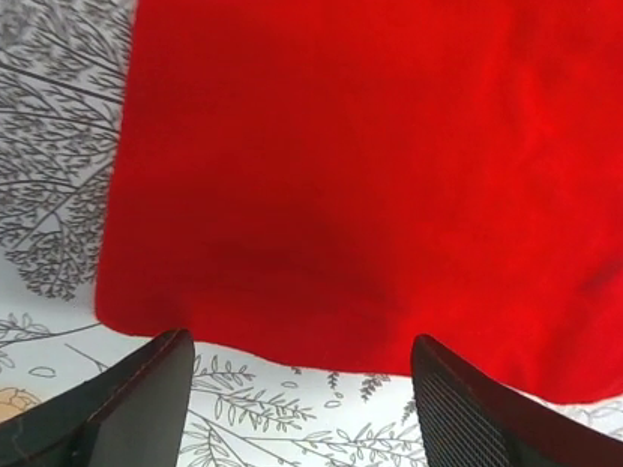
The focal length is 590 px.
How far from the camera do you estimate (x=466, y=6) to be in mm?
121

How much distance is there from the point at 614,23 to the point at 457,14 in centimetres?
3.4

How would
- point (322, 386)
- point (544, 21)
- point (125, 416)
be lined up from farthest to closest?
point (322, 386) → point (544, 21) → point (125, 416)

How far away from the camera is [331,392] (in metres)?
0.180

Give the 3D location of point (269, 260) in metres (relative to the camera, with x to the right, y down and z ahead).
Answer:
(-0.011, 0.007, 0.149)

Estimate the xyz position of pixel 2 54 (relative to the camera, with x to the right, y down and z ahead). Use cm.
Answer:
(-6.1, -3.5, 11.7)

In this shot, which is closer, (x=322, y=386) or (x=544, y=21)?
(x=544, y=21)

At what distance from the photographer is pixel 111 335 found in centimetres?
15.9

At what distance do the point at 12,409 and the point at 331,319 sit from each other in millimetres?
99

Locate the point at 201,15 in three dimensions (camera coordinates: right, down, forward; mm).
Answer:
(-21, -42, 117)

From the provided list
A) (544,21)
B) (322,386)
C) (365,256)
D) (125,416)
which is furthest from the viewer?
(322,386)

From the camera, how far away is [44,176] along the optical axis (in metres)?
0.132

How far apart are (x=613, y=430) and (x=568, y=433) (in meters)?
0.149

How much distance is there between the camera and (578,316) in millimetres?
169

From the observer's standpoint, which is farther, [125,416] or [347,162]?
[347,162]

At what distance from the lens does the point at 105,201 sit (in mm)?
137

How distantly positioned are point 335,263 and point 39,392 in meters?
0.095

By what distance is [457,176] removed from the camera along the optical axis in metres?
0.142

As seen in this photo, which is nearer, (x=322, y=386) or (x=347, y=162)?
(x=347, y=162)

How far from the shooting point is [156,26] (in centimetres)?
11.7

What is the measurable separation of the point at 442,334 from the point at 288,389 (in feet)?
0.161

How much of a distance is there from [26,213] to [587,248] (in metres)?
0.142

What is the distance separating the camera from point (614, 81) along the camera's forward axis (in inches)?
5.21
